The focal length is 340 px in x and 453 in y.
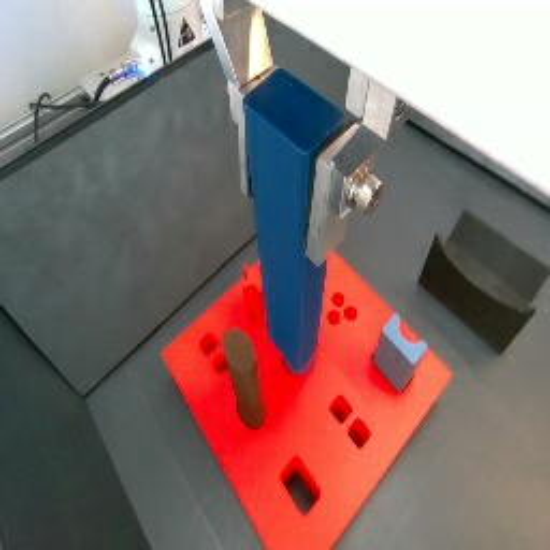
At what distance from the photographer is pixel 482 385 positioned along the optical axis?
1.313ft

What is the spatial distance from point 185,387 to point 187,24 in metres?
0.488

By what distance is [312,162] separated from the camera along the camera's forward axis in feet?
0.394

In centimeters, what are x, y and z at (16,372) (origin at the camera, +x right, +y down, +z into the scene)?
(-25.8, 7.3, 34.0)

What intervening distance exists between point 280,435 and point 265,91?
0.271 metres

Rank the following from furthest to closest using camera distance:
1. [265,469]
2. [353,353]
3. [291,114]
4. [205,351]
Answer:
1. [205,351]
2. [353,353]
3. [265,469]
4. [291,114]

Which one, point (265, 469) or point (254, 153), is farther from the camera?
point (265, 469)

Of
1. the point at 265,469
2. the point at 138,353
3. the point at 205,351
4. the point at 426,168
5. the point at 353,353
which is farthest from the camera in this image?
the point at 426,168

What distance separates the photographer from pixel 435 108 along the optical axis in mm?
69

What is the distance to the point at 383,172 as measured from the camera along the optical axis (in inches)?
22.73

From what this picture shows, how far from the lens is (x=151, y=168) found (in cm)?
44.6

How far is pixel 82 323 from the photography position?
16.34 inches

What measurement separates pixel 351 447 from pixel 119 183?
36.1 cm

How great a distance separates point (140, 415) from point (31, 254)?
190mm

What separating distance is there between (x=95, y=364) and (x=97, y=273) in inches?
3.38

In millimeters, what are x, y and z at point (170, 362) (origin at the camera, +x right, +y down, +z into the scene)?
(-111, 72, 383)

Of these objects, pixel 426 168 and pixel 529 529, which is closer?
pixel 529 529

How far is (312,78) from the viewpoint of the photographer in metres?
0.555

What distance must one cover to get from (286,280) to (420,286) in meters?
0.353

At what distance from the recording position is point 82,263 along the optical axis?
41.2 cm

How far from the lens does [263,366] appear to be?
37.5 cm

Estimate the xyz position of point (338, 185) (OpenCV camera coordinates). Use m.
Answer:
(0.023, -0.023, 0.113)

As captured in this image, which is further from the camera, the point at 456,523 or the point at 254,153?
the point at 456,523
